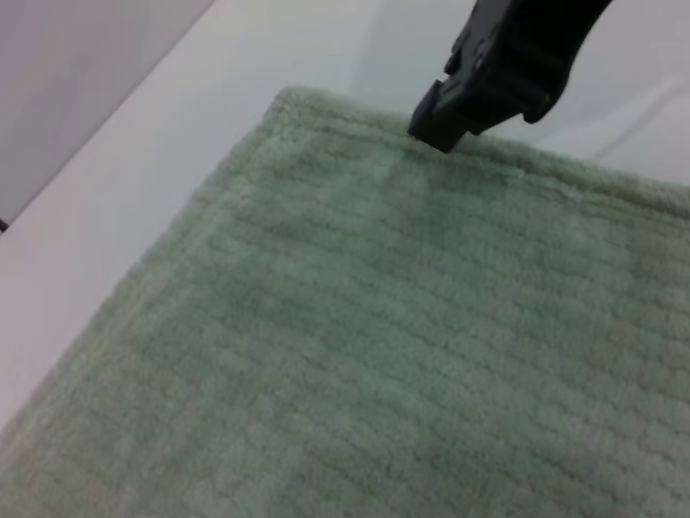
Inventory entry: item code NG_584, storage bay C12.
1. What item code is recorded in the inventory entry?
The item code recorded in the inventory entry is NG_584.
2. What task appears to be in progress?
The gripper appears to be handling or preparing to grasp a piece of fabric lying on a flat surface.
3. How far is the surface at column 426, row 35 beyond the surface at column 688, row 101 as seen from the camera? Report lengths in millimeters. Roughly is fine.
61 millimeters
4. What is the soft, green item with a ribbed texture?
A towel or cloth
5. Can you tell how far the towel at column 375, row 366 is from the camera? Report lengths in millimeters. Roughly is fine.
253 millimeters
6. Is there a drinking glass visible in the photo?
No, there is no drinking glass visible in the photo.
